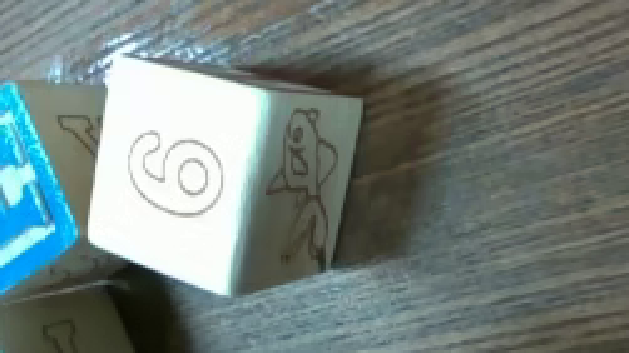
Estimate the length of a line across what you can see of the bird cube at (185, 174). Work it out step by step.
True size: about 3.9 cm
Edges: (100, 159), (341, 202)
Size in the image = sqrt((341 - 100)^2 + (202 - 159)^2) = 245 px
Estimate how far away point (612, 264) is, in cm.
11.8
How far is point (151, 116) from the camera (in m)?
0.119
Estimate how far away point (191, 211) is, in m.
0.116
